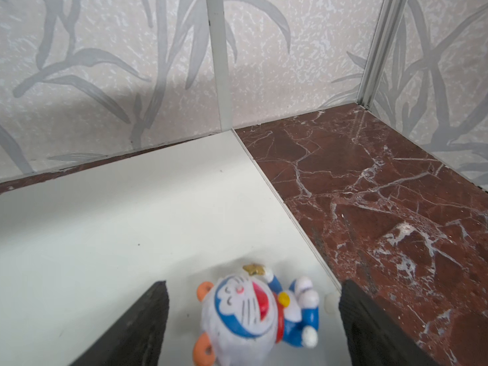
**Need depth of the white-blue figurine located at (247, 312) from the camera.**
Approximately 8.0 centimeters.

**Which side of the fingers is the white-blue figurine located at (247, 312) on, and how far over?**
Left: 0.2 centimeters.

